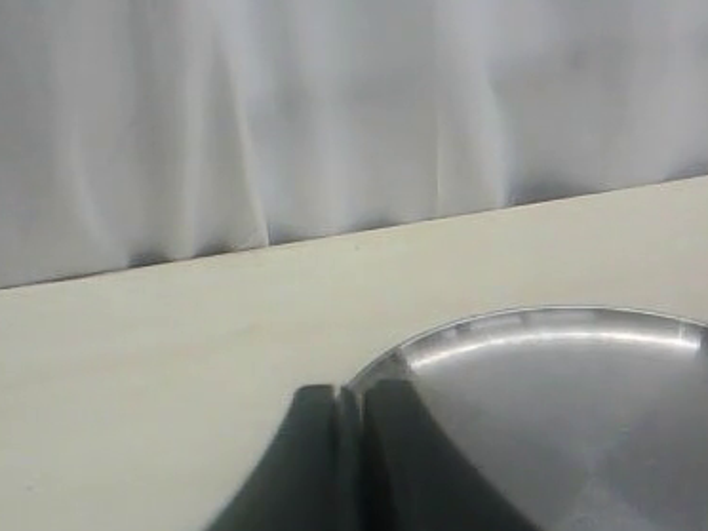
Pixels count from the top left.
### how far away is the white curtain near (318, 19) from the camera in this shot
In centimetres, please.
Its depth is about 63.7 centimetres.

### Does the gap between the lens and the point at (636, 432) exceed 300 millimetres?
Yes

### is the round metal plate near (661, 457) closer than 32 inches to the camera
Yes

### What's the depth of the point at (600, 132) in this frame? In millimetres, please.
727 millimetres.

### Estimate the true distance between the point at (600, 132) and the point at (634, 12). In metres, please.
I get 0.093 metres.

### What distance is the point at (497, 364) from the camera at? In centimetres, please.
Estimated at 51.6 centimetres.

